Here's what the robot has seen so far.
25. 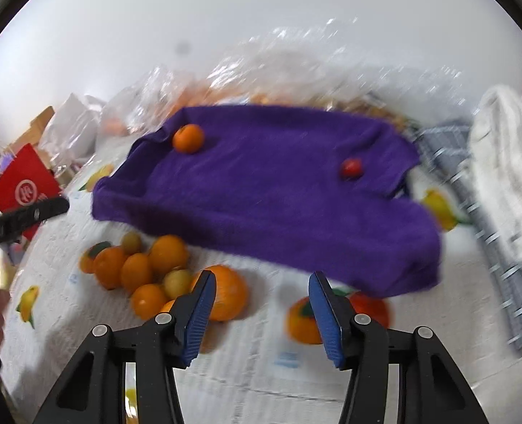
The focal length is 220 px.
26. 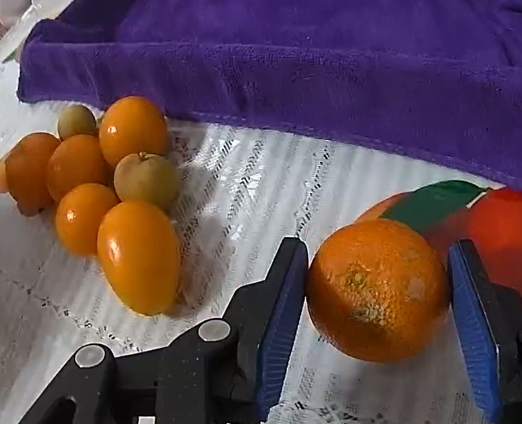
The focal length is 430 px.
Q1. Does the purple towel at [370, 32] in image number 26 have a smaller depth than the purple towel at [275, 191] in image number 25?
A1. Yes

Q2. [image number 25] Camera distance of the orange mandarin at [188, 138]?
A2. ~10.6 inches

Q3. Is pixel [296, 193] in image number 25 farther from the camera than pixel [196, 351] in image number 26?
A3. Yes

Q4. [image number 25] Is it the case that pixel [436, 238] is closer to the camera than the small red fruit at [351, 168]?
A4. Yes

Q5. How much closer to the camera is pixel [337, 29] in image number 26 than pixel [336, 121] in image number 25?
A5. 2.7 inches

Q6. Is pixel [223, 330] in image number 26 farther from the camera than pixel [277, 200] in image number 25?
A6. No

